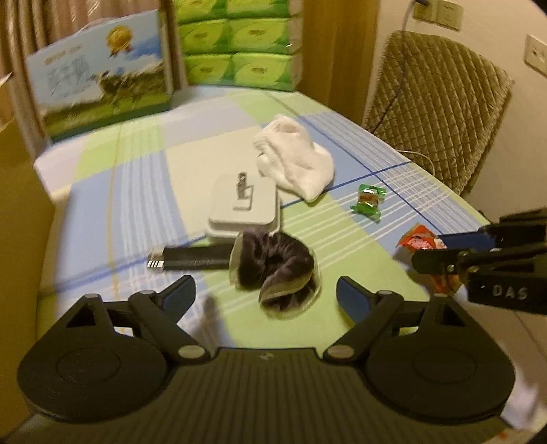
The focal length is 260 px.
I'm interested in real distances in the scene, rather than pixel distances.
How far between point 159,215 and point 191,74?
1.469 ft

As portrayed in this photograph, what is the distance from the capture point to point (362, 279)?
189 mm

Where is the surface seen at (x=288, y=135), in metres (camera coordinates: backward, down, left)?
(-0.253, -0.084, -0.023)

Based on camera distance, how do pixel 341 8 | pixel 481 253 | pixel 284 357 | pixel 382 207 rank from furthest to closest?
pixel 341 8 → pixel 382 207 → pixel 481 253 → pixel 284 357

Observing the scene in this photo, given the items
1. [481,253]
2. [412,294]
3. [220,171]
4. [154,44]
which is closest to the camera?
[481,253]

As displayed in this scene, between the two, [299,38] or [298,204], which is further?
[299,38]

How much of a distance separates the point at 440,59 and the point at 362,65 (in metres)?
0.311

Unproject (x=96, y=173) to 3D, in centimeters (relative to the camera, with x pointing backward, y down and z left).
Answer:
(-29.3, -6.0, 23.5)

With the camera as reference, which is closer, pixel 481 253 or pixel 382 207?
pixel 481 253

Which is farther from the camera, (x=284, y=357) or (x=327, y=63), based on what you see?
(x=327, y=63)

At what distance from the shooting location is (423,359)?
0.049m

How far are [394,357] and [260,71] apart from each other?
1.774ft

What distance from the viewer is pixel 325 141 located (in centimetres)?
34.0

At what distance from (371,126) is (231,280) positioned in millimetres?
805

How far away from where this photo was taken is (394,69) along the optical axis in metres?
0.623

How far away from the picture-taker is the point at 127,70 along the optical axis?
34.4 centimetres

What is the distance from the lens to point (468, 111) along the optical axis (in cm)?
47.1

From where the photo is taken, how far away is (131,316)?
0.268ft

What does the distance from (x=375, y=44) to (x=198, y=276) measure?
0.936m

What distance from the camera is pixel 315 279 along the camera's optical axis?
17.4 centimetres

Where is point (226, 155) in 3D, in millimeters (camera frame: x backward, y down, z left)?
(-312, -77, 51)

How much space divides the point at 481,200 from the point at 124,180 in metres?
0.903

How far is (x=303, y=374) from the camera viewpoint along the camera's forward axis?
52 mm
